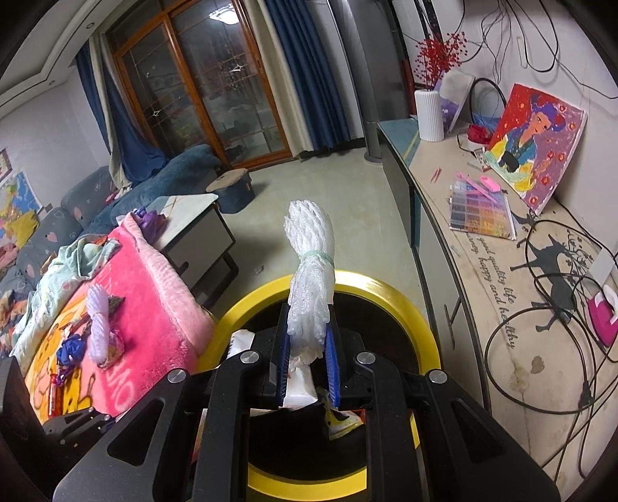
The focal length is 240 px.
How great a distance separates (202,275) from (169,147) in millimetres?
2283

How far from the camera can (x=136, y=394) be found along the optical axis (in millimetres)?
177

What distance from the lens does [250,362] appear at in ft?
0.248

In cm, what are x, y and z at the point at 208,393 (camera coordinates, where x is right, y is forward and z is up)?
(-3.4, 6.6, -4.8)

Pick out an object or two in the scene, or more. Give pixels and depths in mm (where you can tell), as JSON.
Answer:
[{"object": "bin", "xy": [406, 305], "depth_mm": 234}, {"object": "white foam net", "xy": [311, 278]}, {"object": "blue scrap", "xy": [72, 348]}, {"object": "blanket", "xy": [155, 305], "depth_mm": 280}]

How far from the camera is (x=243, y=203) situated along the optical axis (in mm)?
1695

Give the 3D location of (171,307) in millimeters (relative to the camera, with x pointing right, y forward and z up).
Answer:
(-172, 261, -69)

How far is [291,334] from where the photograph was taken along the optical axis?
0.331ft

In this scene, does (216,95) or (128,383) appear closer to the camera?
(128,383)

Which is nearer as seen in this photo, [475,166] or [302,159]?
[475,166]

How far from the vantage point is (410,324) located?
0.221 meters

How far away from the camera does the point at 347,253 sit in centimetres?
108.0

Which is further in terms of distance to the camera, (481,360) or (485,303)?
(485,303)

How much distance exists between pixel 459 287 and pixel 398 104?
156.7 cm

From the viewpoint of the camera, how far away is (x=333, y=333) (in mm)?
95

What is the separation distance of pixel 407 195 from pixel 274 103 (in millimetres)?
1821

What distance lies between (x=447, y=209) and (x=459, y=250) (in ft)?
0.421

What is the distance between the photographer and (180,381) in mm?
62
